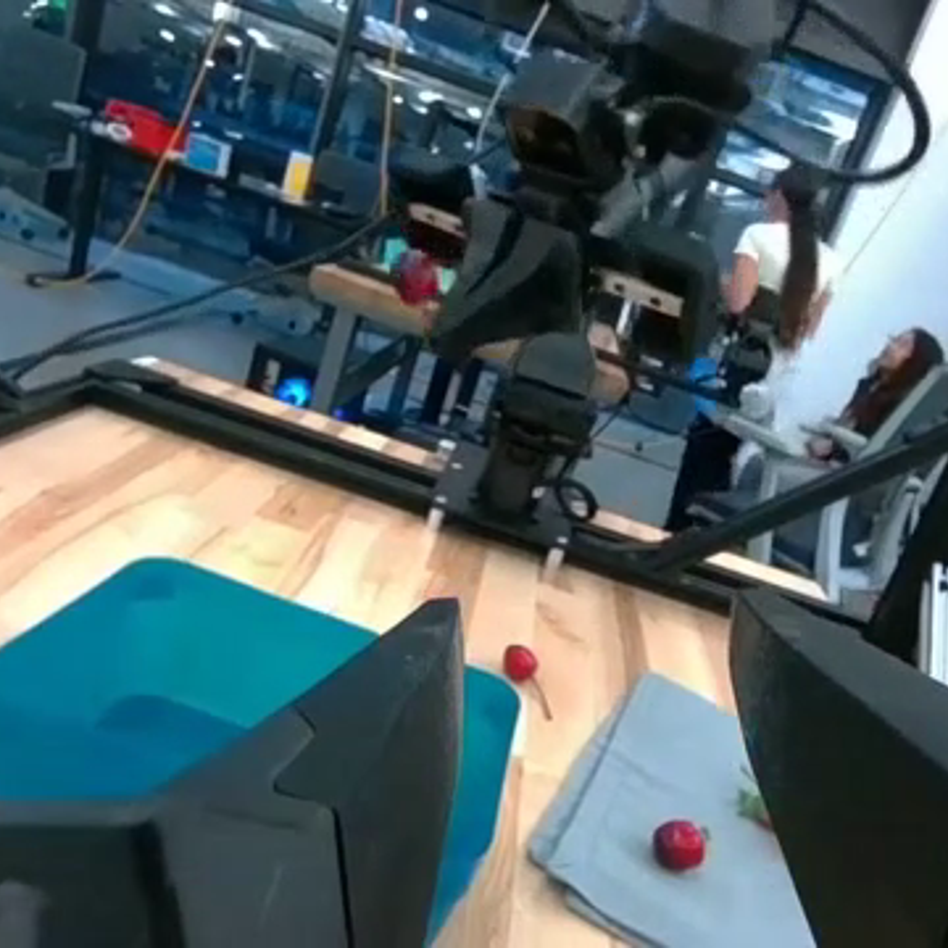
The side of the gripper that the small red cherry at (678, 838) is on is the right.
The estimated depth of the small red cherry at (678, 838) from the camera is 40 centimeters.
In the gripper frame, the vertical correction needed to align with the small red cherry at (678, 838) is 24 centimeters down.
